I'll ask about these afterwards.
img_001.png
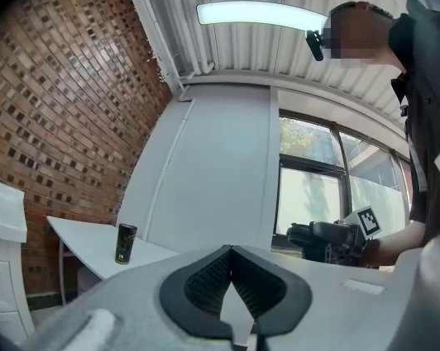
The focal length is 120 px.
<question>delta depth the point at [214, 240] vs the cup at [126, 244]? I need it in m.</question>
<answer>0.40 m</answer>
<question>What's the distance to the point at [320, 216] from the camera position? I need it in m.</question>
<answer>1.02 m</answer>
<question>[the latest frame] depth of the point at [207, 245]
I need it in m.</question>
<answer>0.81 m</answer>
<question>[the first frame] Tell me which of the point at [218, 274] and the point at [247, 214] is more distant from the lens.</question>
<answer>the point at [247, 214]</answer>
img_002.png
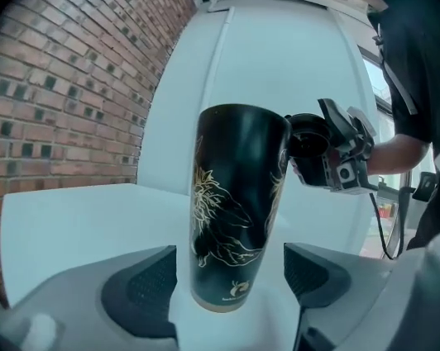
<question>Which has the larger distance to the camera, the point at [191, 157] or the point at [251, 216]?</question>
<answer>the point at [191, 157]</answer>
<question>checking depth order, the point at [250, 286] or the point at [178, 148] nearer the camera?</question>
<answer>the point at [250, 286]</answer>
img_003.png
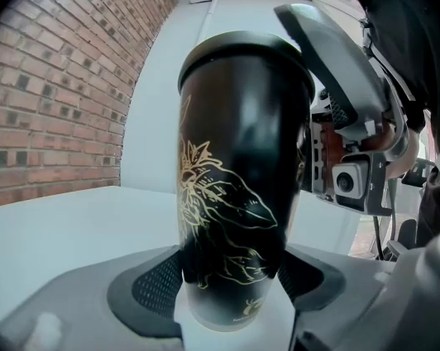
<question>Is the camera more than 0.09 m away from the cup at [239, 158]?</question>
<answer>nope</answer>
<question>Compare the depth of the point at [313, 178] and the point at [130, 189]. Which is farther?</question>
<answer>the point at [130, 189]</answer>
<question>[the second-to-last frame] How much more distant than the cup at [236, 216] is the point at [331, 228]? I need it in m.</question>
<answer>0.36 m</answer>
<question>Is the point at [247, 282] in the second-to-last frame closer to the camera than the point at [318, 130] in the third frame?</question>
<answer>yep</answer>
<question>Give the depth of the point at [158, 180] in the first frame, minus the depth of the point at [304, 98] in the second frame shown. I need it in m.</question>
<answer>0.57 m</answer>
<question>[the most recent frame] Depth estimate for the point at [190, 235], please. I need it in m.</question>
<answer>0.07 m</answer>
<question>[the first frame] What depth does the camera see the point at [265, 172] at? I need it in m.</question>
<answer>0.95 m</answer>
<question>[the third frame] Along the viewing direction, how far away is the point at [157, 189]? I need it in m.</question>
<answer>0.60 m</answer>
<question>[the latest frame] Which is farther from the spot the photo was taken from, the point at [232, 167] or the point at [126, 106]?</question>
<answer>the point at [126, 106]</answer>
